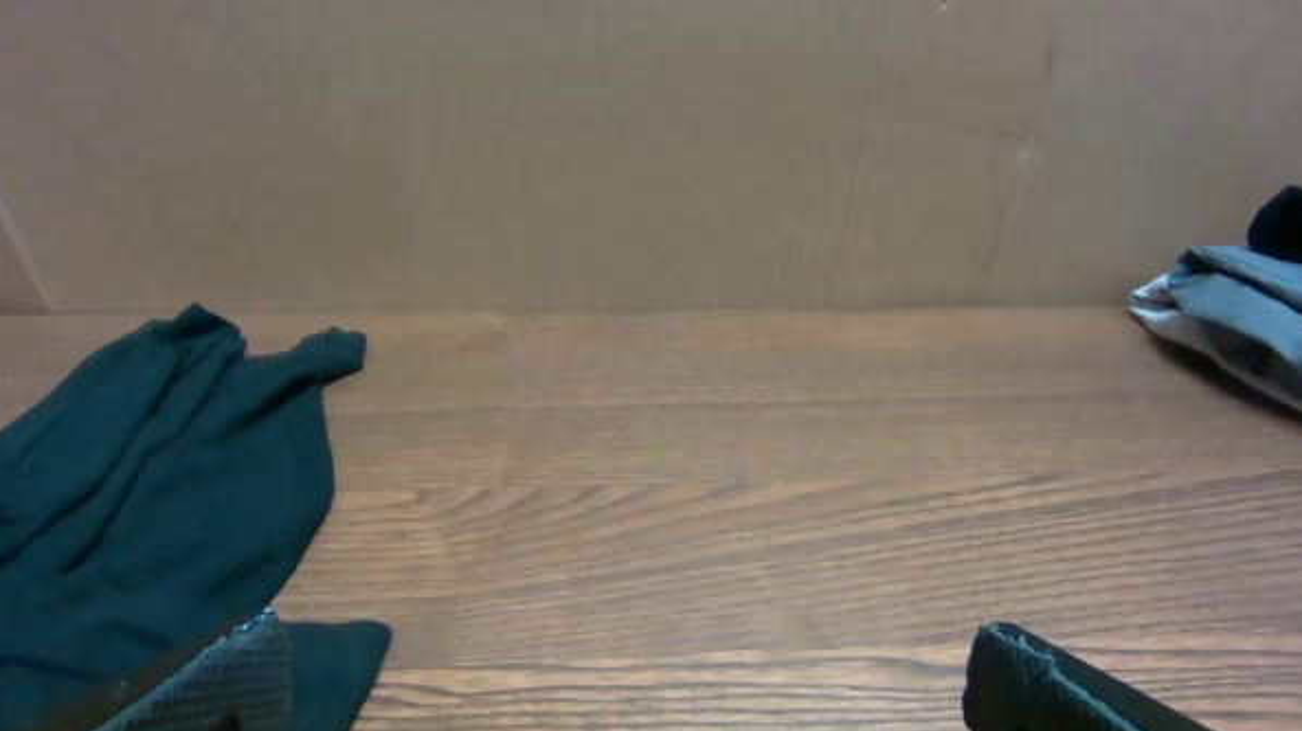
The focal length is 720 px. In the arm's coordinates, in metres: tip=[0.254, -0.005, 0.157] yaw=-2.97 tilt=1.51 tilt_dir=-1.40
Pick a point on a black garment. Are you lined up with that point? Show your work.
Black garment: at (126, 519)
Where the gripper would land if it went straight down: below the picture
Error right in the picture ≈ -0.249 m
Error up in the picture ≈ 0.213 m
Picture right, in the arm's axes = (cos(yaw), sin(yaw)) = (cos(-2.97), sin(-2.97)) = (-0.985, -0.171)
Picture up, in the arm's axes = (-sin(yaw), cos(yaw)) = (0.171, -0.985)
Move = error right × picture right + error up × picture up = -0.249 × (-0.985, -0.171) + 0.213 × (0.171, -0.985) = (0.282, -0.167) m
New position = tip + move = (0.254, -0.005) + (0.282, -0.167) = (0.536, -0.172) m
Distance to move = √(0.282² + (-0.167)²) = 0.328 m
Lined up (within 0.02 m)? 0.328 ≥ 0.02, so no
